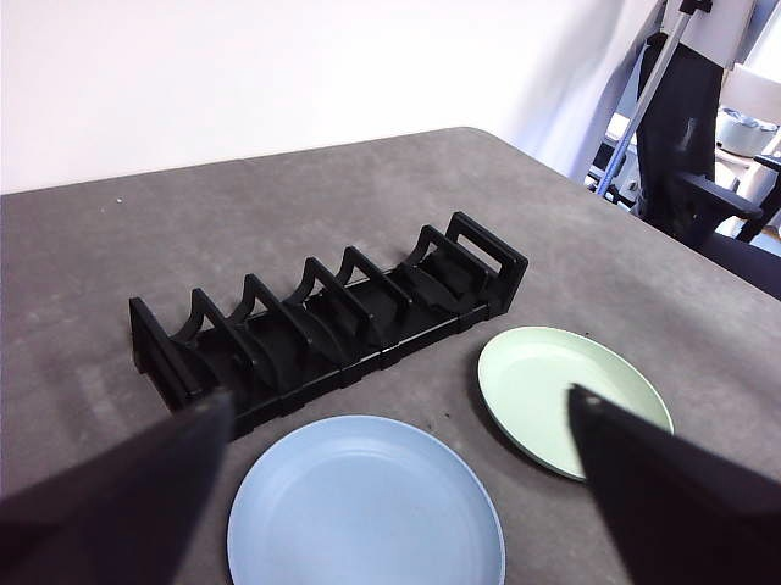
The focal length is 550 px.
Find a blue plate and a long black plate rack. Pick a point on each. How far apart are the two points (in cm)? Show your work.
Blue plate: at (361, 500), depth ≈ 43.7 cm
Long black plate rack: at (313, 344), depth ≈ 46.3 cm
Offset in the image plane ≈ 12.8 cm
Depth offset = 46.3 - 43.7 = 2.6 cm
Straight-line distance = √(offset in the image plane² + depth offset²) = √(12.8² + 2.6²) = 13.1 cm
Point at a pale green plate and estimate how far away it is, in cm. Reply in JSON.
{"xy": [530, 366], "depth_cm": 60.5}
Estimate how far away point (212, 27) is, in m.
0.69
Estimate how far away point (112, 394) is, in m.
0.47
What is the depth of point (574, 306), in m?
0.72
